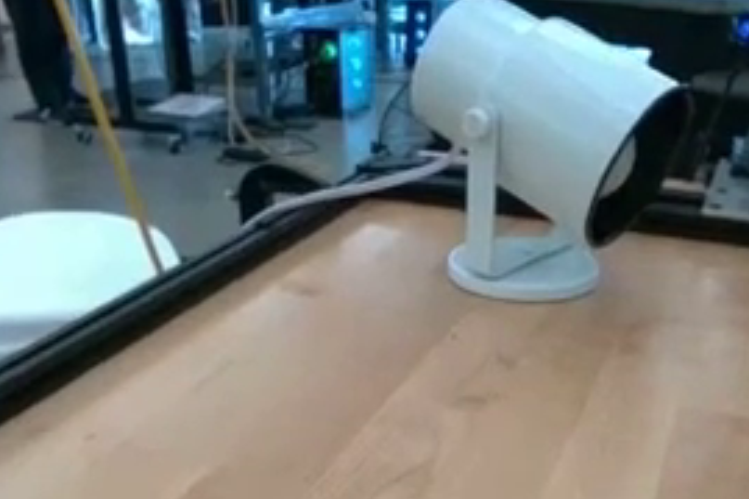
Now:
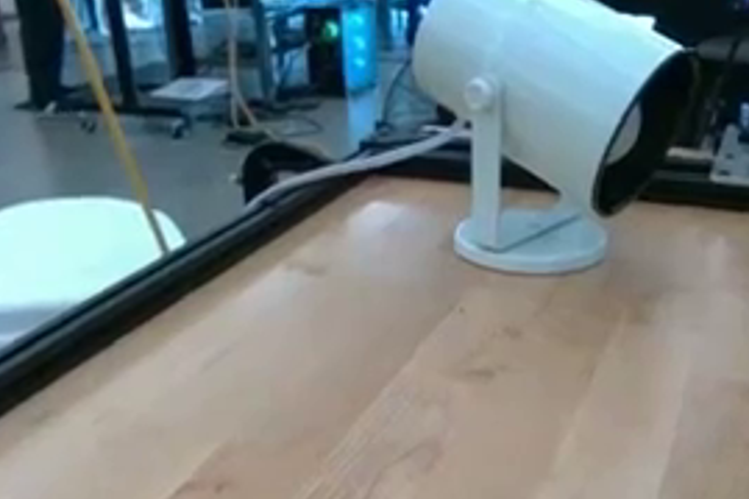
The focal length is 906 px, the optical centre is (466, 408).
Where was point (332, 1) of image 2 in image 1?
[331, 23]
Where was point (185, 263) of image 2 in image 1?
[180, 282]
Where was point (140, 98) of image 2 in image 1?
[137, 113]
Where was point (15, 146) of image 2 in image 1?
[10, 156]
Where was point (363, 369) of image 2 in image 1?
[355, 392]
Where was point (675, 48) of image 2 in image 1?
[670, 84]
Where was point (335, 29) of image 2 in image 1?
[333, 50]
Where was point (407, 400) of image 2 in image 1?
[399, 424]
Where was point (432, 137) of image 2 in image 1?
[429, 164]
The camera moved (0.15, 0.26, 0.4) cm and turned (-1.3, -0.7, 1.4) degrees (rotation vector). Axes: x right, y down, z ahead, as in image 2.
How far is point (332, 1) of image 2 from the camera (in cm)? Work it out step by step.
Same point in image 1: (331, 23)
Lens distortion: small
Corrected for the turn = (331, 23) rotated by (1.3, 0.7, -1.4) degrees = (331, 3)
Parallax in y = 3 − 1 = 2 px, too small to triangulate
Depth ≈ 433.7 cm
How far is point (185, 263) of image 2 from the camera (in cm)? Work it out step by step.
Same point in image 1: (180, 282)
Lens distortion: small
Corrected for the turn = (180, 282) rotated by (1.3, 0.7, -1.4) degrees = (188, 268)
Parallax in y = 268 − 263 = 5 px, too small to triangulate
Depth ≈ 58.1 cm
